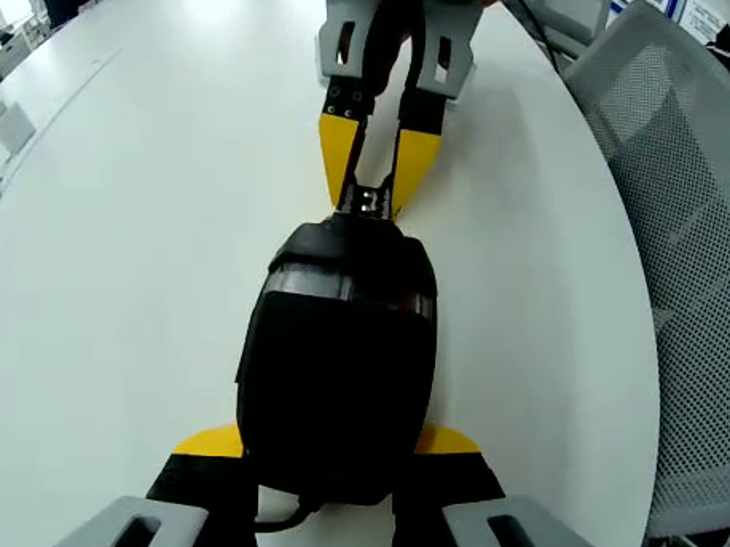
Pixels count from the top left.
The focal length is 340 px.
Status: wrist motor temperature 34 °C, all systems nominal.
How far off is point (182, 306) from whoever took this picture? 15.7 cm
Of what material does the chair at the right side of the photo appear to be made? Perforated mesh
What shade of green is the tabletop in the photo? It is white, not green.
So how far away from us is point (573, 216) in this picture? 20.0 cm
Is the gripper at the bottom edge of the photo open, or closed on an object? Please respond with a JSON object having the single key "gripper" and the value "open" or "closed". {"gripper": "closed"}
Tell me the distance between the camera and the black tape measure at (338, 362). 6.4 cm
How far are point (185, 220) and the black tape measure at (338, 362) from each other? 16.3 cm
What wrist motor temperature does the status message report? 34 °C
